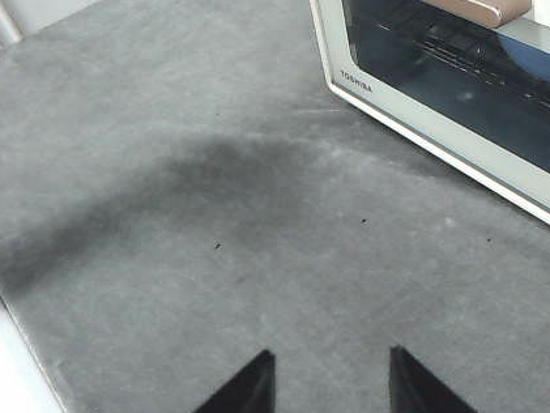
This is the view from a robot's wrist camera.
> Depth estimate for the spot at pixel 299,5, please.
Roughly 72.0 centimeters.
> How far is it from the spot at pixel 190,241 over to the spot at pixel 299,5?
Roughly 36.2 centimeters.
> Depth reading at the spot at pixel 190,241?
Roughly 50.2 centimeters.
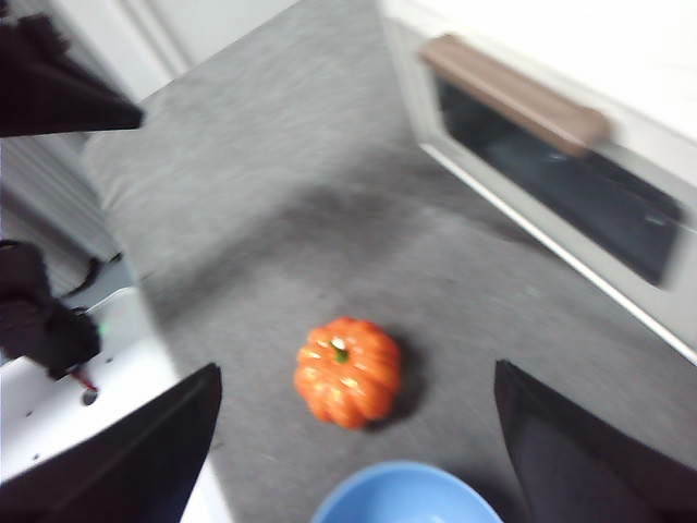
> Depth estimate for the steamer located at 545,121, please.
Roughly 25.6 centimeters.
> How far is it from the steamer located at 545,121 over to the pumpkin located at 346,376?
Roughly 21.9 centimeters.
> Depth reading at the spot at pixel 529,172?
Roughly 35.8 centimeters.
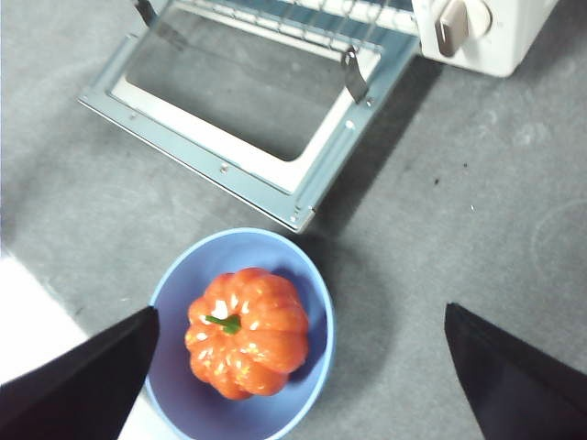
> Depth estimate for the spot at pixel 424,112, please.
Roughly 31.5 centimeters.
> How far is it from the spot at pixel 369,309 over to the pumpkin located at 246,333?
Roughly 8.8 centimeters.
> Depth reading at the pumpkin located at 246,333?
Roughly 25.0 centimeters.
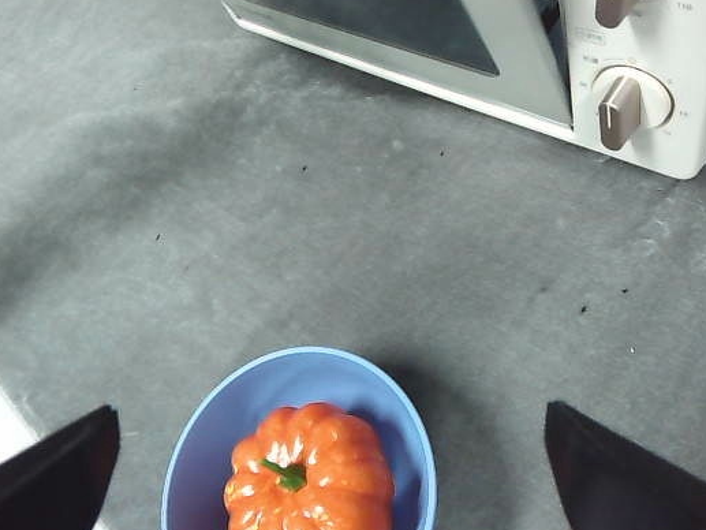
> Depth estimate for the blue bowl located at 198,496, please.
Roughly 30.7 centimeters.
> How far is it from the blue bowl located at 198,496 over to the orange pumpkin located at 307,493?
Roughly 7.0 centimeters.
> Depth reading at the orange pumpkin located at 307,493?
Roughly 27.0 centimeters.
